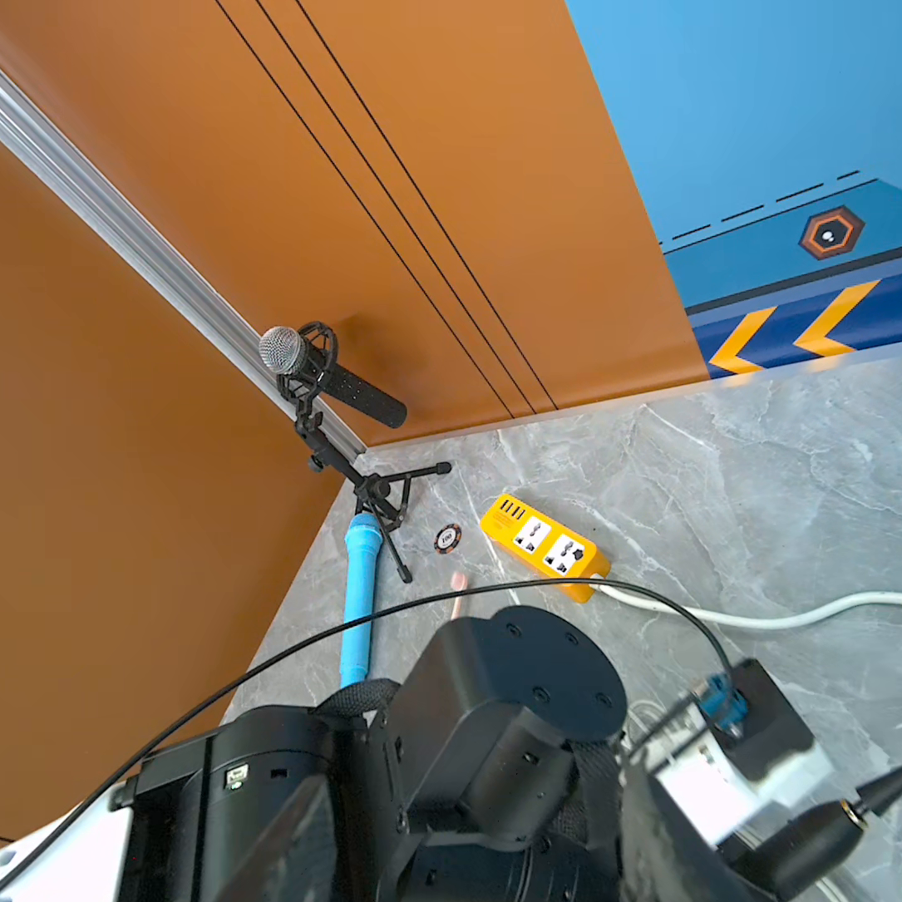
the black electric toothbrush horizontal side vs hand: right
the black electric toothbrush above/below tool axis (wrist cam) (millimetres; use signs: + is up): -178
